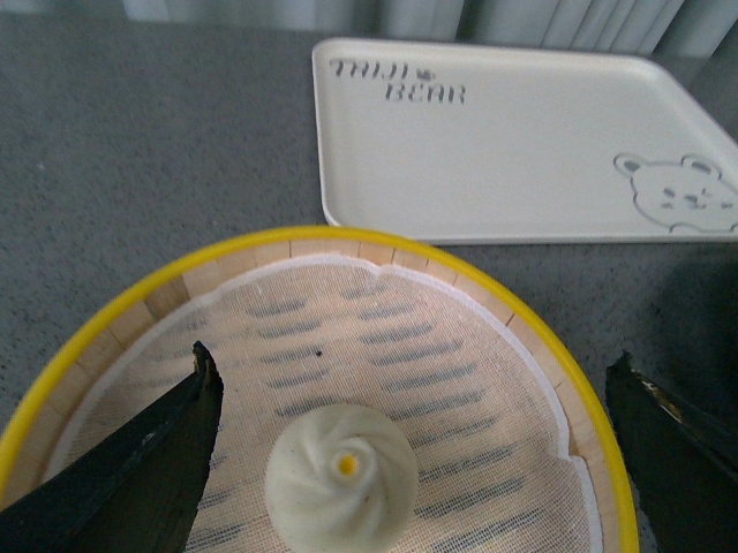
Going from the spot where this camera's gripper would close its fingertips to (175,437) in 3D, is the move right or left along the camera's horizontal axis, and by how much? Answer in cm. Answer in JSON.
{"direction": "left", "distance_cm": 4.2}

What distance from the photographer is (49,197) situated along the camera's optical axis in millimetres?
305

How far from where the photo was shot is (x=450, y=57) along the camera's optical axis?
0.499m

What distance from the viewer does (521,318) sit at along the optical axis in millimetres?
207

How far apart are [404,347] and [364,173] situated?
0.168 meters

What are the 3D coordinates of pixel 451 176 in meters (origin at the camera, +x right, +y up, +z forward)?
(0.065, 0.084, 0.361)

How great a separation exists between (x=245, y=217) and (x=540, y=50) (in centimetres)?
42.9

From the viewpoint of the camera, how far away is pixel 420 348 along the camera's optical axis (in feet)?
0.755

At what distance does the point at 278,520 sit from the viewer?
158 mm

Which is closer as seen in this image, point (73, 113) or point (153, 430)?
point (153, 430)

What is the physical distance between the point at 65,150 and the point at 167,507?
0.351m

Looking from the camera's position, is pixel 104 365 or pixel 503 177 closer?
pixel 104 365

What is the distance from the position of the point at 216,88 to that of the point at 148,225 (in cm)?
18.3

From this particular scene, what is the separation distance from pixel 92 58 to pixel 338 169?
28.4 centimetres

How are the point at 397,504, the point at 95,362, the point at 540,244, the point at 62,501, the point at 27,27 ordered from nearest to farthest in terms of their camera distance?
the point at 62,501, the point at 397,504, the point at 95,362, the point at 540,244, the point at 27,27

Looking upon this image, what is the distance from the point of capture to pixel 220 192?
317mm

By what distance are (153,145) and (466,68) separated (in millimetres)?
332

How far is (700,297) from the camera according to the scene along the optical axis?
1.039ft

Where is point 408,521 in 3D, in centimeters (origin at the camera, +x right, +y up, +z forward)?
(1.4, -8.6, 16.5)

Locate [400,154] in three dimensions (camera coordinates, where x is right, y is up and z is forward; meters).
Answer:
(0.026, 0.104, 0.371)

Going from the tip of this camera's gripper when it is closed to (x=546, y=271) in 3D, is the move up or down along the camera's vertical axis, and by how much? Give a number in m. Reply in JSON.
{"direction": "up", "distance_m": 0.029}

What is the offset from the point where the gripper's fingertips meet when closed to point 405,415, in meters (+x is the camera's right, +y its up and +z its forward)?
(0.008, -0.038, 0.107)

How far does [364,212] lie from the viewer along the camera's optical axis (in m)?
0.323

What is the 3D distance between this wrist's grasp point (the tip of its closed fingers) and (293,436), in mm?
87

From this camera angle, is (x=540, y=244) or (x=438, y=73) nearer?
(x=540, y=244)

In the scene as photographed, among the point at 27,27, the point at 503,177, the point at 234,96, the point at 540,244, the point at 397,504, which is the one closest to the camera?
the point at 397,504

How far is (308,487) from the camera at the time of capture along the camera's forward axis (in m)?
0.155
